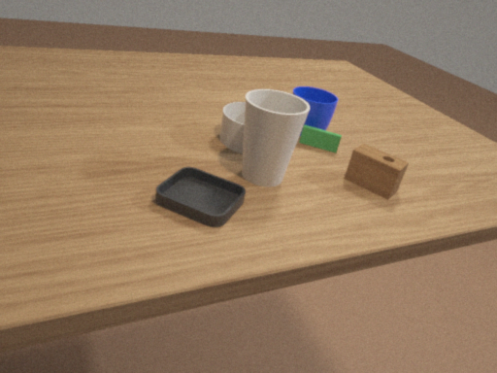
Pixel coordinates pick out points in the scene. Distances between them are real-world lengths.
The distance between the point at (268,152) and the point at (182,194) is 12 cm.
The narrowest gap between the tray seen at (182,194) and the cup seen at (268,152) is 4 cm.
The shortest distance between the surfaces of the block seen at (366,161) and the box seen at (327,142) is 6 cm.
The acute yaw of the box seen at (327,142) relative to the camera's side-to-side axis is 17 deg.
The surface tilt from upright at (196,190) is 90 deg.
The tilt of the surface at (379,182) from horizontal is 90 deg.
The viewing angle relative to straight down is 59 deg.
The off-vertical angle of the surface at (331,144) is 0 deg.
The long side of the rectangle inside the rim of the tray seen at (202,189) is 8 cm.
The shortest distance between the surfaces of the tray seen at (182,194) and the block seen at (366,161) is 17 cm.
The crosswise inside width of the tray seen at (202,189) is 7 cm.
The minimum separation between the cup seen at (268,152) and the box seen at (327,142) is 11 cm.
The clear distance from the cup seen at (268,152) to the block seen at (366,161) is 9 cm.
